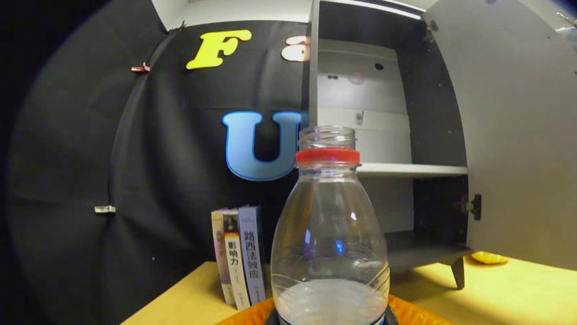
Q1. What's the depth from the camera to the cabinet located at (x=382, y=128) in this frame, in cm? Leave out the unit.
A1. 67.1

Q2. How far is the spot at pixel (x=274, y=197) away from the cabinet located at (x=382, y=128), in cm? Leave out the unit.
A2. 48.1

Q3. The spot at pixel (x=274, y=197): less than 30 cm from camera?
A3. No

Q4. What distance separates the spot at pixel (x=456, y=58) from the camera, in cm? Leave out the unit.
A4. 37.9

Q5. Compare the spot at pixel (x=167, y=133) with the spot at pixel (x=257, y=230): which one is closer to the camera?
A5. spot at pixel (x=257, y=230)

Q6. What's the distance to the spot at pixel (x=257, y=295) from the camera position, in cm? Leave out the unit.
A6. 40.4

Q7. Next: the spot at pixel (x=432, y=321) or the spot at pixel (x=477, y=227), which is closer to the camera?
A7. spot at pixel (x=432, y=321)

